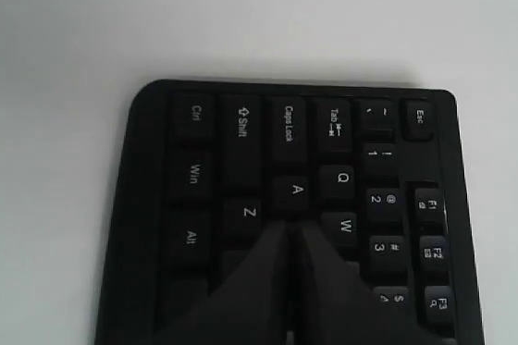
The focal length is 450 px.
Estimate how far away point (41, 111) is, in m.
0.188
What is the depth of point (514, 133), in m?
0.227
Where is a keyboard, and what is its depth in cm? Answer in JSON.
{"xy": [224, 157], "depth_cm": 17.8}
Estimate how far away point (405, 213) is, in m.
0.186
